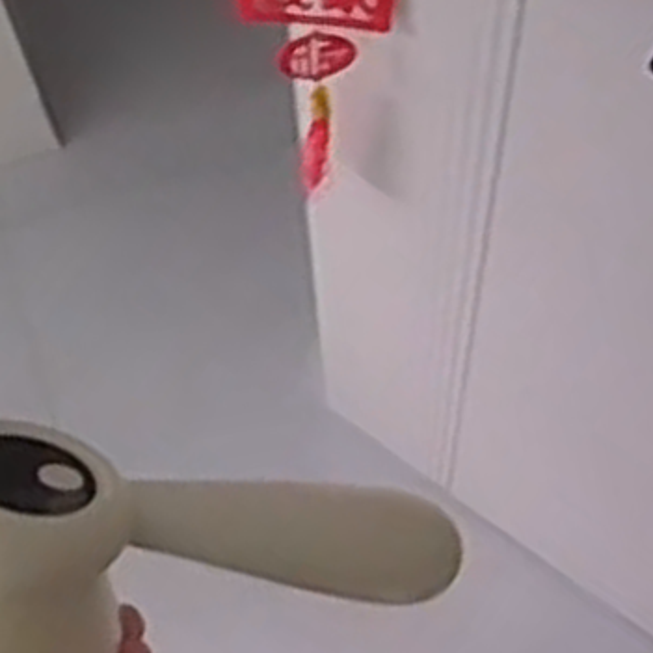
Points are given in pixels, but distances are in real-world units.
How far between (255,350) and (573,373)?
42.5 centimetres

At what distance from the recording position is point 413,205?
0.970 metres

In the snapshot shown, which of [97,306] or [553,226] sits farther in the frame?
[97,306]

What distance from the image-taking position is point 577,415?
4.662 feet

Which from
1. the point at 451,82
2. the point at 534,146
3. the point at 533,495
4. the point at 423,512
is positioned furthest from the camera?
the point at 533,495

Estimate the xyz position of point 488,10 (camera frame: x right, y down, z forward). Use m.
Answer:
(0.084, -0.164, 0.765)

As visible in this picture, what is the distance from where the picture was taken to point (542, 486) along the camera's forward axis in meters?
1.450

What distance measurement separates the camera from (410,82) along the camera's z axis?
0.851 metres

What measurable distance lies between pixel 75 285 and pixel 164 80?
0.249 metres

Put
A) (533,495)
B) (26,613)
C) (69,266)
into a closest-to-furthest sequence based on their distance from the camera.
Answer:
(26,613)
(533,495)
(69,266)

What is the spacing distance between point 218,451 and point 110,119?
39.4 centimetres

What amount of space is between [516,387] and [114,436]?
1.637 ft

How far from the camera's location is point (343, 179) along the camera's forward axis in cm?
99.8

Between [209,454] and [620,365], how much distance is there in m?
0.513

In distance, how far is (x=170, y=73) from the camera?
160.1 cm

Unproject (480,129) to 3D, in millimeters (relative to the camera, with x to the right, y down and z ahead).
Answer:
(89, -114, 854)

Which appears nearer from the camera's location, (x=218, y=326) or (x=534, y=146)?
(x=534, y=146)

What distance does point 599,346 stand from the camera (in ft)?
4.578

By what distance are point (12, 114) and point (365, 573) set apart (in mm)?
1196

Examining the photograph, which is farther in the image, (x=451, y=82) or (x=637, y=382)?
(x=637, y=382)

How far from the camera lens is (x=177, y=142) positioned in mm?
1644

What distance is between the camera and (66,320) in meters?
1.644

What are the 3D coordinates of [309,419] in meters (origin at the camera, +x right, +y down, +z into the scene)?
(-0.019, 0.106, 1.713)
